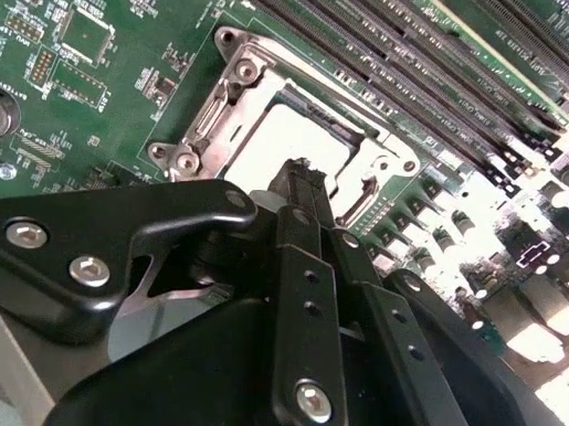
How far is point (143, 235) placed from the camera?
0.086 meters

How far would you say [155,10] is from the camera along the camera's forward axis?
0.160m

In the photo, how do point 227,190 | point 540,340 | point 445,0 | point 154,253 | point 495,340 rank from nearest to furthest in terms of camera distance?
point 154,253 → point 227,190 → point 445,0 → point 540,340 → point 495,340

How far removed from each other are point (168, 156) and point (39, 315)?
12.8 centimetres

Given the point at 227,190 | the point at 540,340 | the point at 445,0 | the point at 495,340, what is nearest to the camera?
the point at 227,190

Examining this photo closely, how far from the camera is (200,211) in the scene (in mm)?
101

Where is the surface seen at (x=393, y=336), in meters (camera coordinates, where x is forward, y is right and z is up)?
(0.086, 0.021, -0.024)

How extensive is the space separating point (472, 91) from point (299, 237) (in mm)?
110

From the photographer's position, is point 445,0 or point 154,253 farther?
point 445,0

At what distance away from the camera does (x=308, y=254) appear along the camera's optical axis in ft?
0.334

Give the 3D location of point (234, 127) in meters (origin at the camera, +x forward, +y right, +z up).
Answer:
(0.176, -0.020, 0.035)

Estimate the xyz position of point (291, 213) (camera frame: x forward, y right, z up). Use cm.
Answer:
(12.5, 0.2, 0.0)

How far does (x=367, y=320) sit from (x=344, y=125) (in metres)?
0.106

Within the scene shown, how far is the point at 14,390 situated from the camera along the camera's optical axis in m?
0.066

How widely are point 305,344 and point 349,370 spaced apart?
15 millimetres

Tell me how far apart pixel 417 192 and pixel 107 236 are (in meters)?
0.155

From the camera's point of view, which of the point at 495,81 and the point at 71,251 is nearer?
the point at 71,251

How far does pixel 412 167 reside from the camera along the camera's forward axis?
0.196 m

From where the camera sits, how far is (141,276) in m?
0.094

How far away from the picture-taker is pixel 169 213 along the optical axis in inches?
3.73

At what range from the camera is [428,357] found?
0.086 metres

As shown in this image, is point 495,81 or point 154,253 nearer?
point 154,253

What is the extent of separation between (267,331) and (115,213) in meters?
0.038
